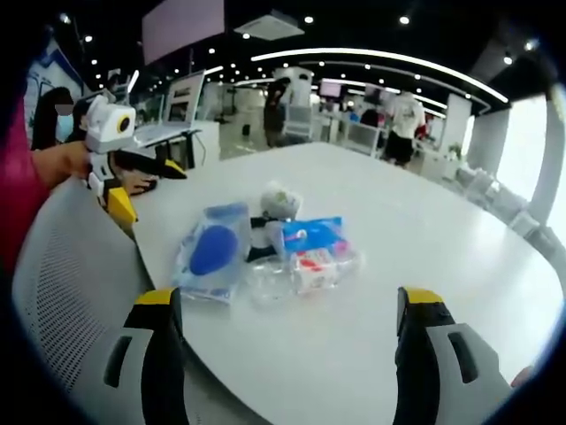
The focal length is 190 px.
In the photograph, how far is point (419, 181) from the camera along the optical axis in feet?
2.61

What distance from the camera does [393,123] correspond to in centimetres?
219.7

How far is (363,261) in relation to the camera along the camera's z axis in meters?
0.31

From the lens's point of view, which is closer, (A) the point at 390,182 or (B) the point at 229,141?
(A) the point at 390,182

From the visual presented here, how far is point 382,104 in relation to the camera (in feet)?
8.67

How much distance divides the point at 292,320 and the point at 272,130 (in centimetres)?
365.3

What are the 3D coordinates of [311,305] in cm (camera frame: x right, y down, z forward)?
(3.5, 13.3, 23.5)

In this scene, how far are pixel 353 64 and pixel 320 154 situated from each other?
5.00 meters

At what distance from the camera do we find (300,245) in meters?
0.30

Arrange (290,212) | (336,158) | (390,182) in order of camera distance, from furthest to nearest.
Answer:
(336,158) → (390,182) → (290,212)

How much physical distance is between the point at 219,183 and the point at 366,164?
72.2 centimetres

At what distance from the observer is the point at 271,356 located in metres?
0.17

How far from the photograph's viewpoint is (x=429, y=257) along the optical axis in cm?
32.2

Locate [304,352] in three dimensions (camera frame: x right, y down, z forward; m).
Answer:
(0.021, 0.169, 0.173)

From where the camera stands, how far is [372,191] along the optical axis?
591mm

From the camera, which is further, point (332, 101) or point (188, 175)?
point (332, 101)

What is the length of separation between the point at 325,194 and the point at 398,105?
253.4 cm
